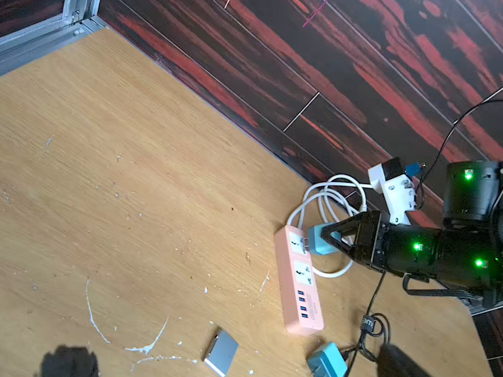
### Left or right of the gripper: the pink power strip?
Right.

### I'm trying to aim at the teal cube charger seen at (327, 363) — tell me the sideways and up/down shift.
Right: 13.1 cm, down: 27.4 cm.

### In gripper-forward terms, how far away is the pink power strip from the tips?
27.6 cm.

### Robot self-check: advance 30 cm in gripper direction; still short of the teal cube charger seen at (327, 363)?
No.

